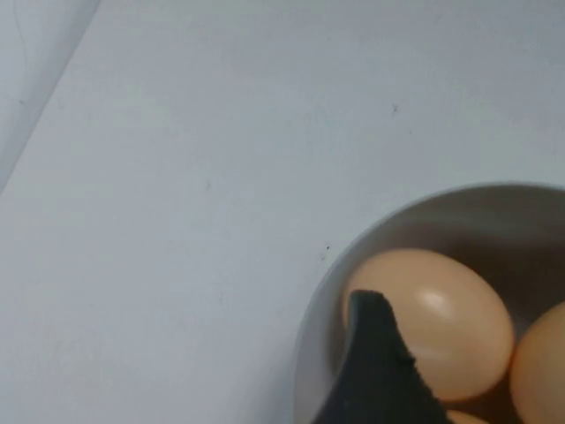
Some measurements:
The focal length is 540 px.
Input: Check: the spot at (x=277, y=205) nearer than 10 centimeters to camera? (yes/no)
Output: No
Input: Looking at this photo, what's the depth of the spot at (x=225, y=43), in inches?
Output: 13.0
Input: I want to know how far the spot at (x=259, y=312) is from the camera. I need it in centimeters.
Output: 25.5
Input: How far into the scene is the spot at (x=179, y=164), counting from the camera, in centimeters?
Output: 31.4
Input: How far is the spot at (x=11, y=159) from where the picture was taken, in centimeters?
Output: 38.8
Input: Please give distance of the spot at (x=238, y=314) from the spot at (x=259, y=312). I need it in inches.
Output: 0.5
